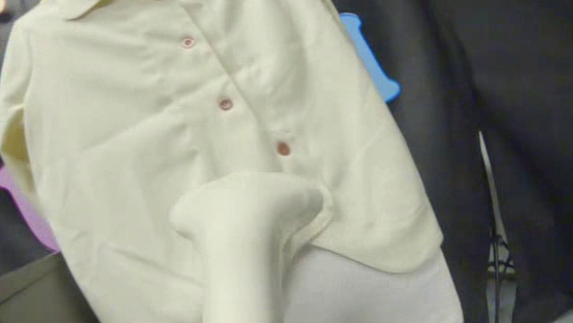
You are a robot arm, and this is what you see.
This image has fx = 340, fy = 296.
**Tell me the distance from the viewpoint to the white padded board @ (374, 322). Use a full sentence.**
The depth at the white padded board @ (374, 322) is 339 mm.

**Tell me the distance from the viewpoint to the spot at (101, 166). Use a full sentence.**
The camera sees the spot at (101, 166) at a depth of 305 mm.

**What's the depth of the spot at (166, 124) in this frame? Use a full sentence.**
Along the camera's viewing axis, the spot at (166, 124) is 333 mm out.

